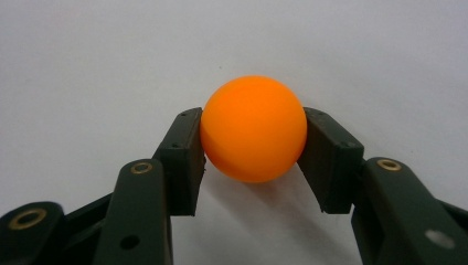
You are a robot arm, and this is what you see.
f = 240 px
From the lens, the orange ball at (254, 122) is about 3.2 in away.
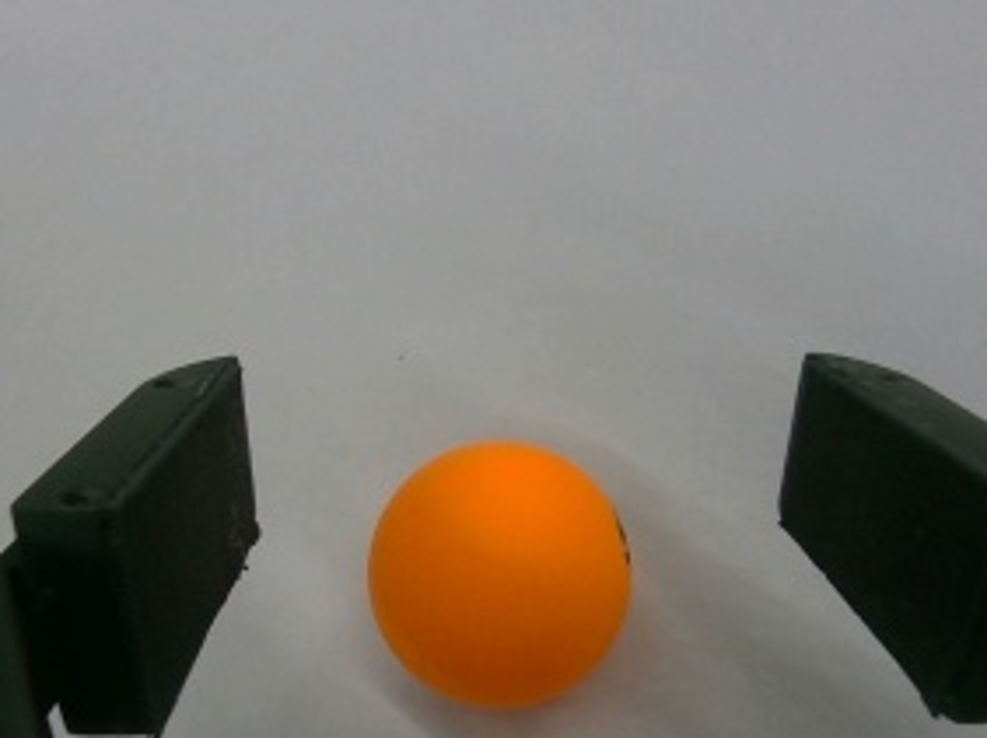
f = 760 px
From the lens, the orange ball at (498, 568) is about 4.1 in away.
